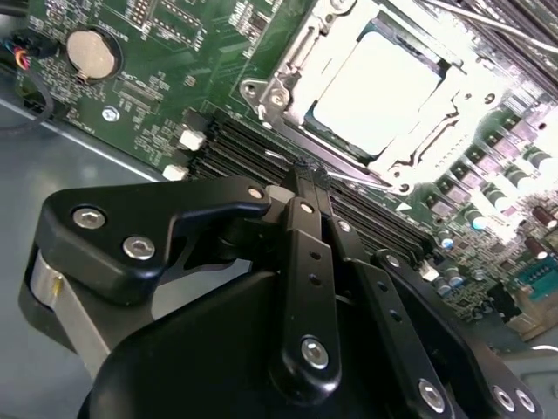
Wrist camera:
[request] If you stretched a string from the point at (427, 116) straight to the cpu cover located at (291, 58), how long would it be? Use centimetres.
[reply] Roughly 6.6 centimetres.
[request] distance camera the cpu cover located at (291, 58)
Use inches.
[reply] Roughly 5.7 inches.
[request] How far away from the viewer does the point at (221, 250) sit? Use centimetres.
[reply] Roughly 10.7 centimetres.
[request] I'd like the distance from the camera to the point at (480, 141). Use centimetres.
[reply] Roughly 16.8 centimetres.
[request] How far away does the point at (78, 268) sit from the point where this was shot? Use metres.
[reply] Roughly 0.068 metres.
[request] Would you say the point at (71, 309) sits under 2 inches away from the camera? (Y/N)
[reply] N.
